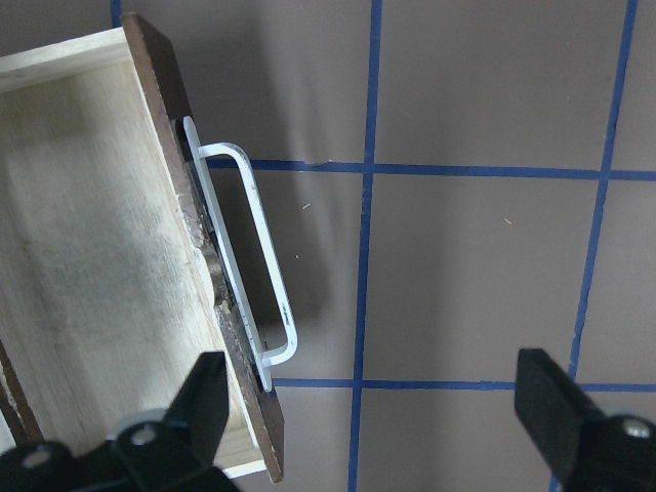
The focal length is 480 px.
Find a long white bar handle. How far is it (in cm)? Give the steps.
Pixel: (272, 358)
Edges: (216, 144), (281, 363)
Size in the image = √((281 - 216)² + (363 - 144)²) = 228 px
Actual size ≈ 16.1 cm
Distance from the camera = focal length · actual size / size in the image = 480 · 16.1 / 228 = 33.9 cm
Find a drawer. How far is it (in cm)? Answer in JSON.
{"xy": [115, 291], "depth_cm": 37.5}
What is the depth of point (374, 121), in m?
0.47
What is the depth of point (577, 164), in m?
0.48
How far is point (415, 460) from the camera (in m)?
0.55
